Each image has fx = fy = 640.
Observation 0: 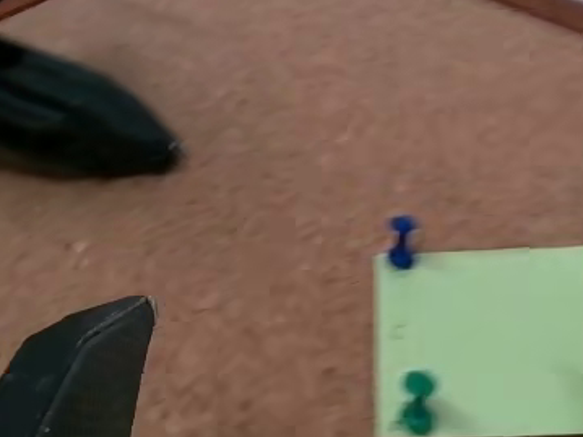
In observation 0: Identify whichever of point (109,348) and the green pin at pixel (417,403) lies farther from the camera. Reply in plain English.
Measured from the camera, the farther of point (109,348) and the green pin at pixel (417,403) is the green pin at pixel (417,403).

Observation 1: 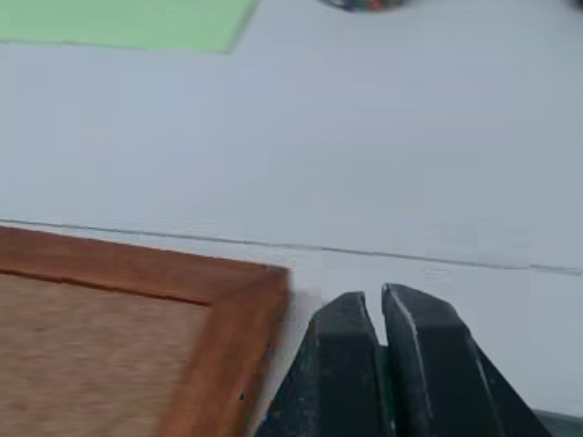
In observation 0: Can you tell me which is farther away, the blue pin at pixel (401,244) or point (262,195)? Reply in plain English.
Between the blue pin at pixel (401,244) and point (262,195), the more distant from the lens is point (262,195).

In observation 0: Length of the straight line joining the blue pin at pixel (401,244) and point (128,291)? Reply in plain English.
Straight-line distance, the blue pin at pixel (401,244) to point (128,291): 0.072 meters.

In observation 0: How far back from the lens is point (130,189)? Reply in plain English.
Judging by eye, point (130,189) is 0.198 meters from the camera.

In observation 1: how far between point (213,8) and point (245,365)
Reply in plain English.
The real-world distance between point (213,8) and point (245,365) is approximately 0.291 meters.

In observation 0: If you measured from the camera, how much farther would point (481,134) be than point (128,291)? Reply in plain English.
The additional distance from the camera to point (481,134), beyond point (128,291), is 0.026 meters.

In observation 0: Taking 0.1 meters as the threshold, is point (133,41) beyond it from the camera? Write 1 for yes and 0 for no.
1

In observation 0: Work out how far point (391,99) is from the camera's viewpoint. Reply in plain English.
Looking through the camera, point (391,99) is about 0.213 meters away.

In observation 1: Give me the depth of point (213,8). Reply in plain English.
Relative to the camera, point (213,8) sits at a depth of 0.403 meters.

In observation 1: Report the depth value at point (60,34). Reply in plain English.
The camera sees point (60,34) at a depth of 0.376 meters.

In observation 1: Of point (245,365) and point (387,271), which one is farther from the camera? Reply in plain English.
Comparing point (387,271) with point (245,365), the object at greater depth is point (387,271).

